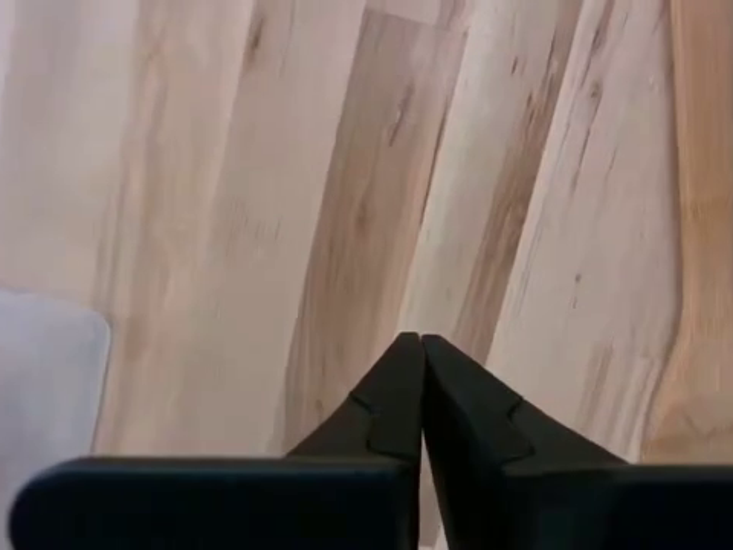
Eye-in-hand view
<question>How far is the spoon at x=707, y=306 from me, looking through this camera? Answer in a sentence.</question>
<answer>It's about 0.226 m away.</answer>
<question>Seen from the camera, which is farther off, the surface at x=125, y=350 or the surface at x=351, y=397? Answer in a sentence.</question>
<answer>The surface at x=125, y=350 is more distant.</answer>
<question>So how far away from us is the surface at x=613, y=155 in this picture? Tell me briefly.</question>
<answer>Around 0.216 m.</answer>
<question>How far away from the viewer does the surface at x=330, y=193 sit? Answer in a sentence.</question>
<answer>Its depth is about 0.212 m.</answer>
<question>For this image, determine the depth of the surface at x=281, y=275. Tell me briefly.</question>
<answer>Estimated at 0.216 m.</answer>
